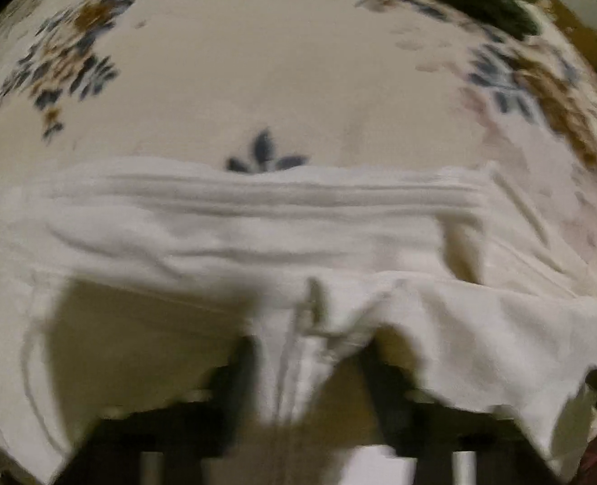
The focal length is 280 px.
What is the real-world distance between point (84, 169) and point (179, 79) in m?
0.07

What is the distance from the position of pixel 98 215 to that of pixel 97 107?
69mm

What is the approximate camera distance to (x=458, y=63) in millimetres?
148

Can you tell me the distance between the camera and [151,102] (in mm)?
122

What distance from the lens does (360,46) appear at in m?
0.14

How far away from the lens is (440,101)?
137 millimetres

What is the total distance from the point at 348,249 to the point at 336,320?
27 millimetres

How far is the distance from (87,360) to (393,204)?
0.15 m

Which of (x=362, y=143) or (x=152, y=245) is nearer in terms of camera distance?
(x=152, y=245)

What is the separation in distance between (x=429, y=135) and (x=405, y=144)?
0.69 inches

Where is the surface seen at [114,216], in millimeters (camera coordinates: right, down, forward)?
(-91, -15, 116)

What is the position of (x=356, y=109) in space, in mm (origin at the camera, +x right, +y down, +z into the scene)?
(29, -69, 130)

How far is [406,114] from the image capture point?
132 millimetres

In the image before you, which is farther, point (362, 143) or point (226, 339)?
point (362, 143)

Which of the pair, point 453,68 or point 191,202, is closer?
point 191,202

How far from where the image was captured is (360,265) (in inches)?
4.14

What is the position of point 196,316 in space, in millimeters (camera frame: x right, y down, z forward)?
(-41, 29, 102)

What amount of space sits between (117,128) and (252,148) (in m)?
0.08

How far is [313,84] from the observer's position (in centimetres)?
13.0

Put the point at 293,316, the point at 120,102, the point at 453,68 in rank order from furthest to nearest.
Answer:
1. the point at 453,68
2. the point at 120,102
3. the point at 293,316

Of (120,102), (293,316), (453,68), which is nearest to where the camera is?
(293,316)

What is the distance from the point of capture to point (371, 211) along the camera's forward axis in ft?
0.35

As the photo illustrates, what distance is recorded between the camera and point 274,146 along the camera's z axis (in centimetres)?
12.3
